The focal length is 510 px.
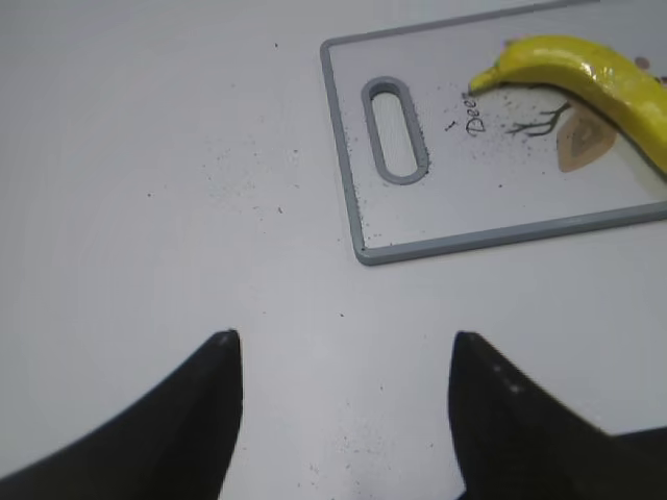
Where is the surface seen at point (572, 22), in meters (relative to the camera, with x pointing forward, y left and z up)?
(0.448, -0.205, 0.184)

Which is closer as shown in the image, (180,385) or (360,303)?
(180,385)

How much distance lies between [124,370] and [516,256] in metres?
0.271

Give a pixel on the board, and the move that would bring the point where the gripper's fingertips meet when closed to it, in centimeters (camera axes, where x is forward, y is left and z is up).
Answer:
[448,209], offset (24.6, -7.8, 5.0)

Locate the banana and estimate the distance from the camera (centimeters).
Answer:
(594, 72), 38.0 centimeters

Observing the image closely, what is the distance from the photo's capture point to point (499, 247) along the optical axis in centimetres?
35.6

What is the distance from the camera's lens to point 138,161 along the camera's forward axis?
0.419 metres

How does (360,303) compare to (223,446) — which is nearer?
(223,446)

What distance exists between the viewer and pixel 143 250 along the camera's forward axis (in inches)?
14.83

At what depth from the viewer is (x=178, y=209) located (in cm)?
39.2

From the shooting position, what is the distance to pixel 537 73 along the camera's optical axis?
0.402 m

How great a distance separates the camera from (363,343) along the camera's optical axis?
0.329 meters

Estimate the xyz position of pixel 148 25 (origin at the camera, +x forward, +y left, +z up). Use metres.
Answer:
(0.500, 0.182, 0.202)

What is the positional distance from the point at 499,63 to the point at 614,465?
387 mm

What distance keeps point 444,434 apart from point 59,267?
0.290 m

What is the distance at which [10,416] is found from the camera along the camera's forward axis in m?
0.325

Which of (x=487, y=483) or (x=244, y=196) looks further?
(x=244, y=196)

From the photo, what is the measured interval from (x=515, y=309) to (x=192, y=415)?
275 mm

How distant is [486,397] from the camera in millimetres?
107
